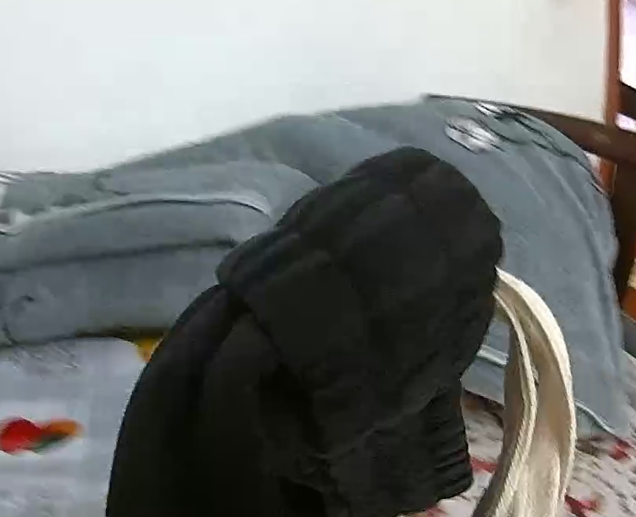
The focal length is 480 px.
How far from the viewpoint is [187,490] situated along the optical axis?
0.208 feet

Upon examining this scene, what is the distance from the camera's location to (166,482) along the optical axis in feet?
0.210

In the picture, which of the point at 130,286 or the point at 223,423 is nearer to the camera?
the point at 223,423

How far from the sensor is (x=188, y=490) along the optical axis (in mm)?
63

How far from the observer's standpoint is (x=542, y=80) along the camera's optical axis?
1015 millimetres

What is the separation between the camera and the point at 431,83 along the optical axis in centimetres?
89.5

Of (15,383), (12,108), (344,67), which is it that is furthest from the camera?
(344,67)

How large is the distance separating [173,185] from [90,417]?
24.9 cm

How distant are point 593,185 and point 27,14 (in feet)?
2.684

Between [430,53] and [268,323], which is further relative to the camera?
[430,53]

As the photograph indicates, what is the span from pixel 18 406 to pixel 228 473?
0.433 metres

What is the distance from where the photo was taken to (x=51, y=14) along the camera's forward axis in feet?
1.951

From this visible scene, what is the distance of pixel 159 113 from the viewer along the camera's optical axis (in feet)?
2.302

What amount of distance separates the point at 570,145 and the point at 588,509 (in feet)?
1.413

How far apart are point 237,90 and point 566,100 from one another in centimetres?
83.9

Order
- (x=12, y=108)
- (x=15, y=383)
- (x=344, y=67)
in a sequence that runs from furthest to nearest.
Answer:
(x=344, y=67), (x=12, y=108), (x=15, y=383)

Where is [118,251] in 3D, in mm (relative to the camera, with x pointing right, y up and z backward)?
(-188, 9, -433)

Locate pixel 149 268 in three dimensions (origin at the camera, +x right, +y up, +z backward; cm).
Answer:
(-16.0, -0.8, -44.5)

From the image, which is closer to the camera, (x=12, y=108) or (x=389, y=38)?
(x=12, y=108)

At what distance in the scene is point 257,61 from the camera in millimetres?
740

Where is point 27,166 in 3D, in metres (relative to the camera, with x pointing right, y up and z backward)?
(-0.441, 0.158, -0.648)

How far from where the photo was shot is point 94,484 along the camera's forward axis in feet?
1.023

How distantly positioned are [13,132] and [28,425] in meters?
0.486
